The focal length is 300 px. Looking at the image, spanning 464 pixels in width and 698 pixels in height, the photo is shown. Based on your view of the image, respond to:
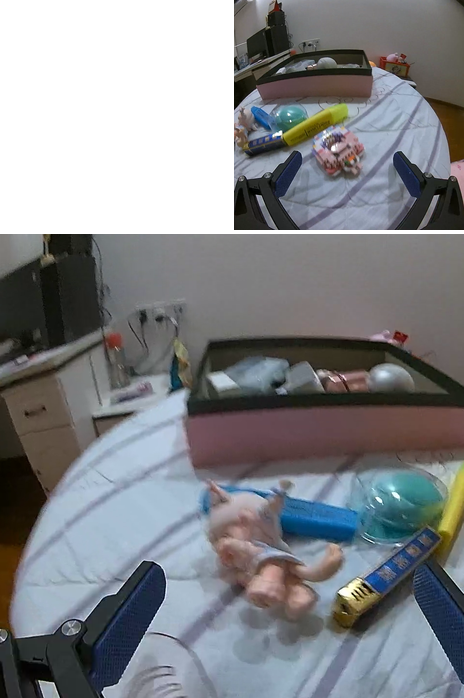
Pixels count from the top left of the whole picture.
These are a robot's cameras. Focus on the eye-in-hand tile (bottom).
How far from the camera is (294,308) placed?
3.971 ft

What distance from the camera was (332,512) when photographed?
177 mm

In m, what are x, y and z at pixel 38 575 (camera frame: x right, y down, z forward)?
(-0.136, 0.071, 0.164)

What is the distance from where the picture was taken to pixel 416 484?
0.168 meters

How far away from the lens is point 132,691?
10.5 centimetres

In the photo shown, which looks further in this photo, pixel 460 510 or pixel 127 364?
pixel 127 364

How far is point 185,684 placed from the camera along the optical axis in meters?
0.108

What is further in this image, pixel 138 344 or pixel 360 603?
pixel 138 344

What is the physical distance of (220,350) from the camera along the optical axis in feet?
1.372

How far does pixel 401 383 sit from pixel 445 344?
1.515 meters

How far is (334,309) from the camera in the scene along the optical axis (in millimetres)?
1201

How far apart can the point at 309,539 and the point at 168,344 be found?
133.5 cm

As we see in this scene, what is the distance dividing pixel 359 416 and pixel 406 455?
0.061 m

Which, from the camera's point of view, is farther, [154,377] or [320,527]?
[154,377]

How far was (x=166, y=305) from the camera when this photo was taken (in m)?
1.210

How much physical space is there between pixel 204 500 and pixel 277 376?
21.2 centimetres

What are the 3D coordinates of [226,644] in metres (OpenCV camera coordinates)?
(-0.006, 0.084, 0.124)
